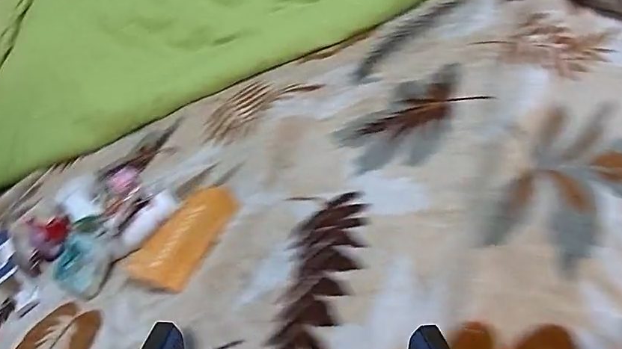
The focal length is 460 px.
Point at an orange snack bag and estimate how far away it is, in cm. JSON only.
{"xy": [172, 255], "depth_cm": 35.6}
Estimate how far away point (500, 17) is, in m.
0.473
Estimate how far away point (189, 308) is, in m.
0.332
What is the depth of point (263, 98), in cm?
55.7
